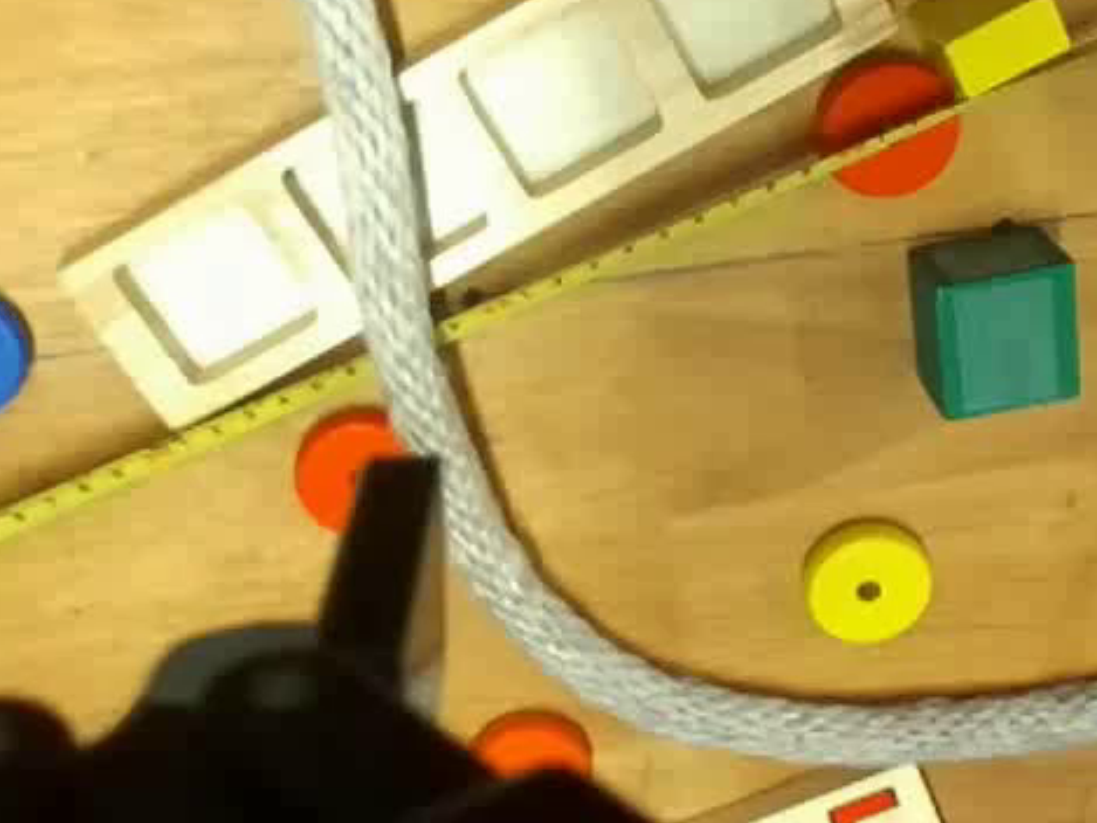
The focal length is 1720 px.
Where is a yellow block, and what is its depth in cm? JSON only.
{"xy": [990, 22], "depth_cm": 40.4}
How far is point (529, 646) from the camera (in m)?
0.478
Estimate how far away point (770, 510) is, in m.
0.488
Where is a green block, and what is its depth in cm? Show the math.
Position in the image: (990, 279)
Edge pixels: (987, 231), (1004, 410)
Size in the image = sqrt((1004 - 987)^2 + (410 - 231)^2) = 180 px
Real size ≈ 4.7 cm
Depth = focal length * real size / size in the image = 1720 * 4.7 / 180 = 44.9 cm
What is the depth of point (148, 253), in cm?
43.3
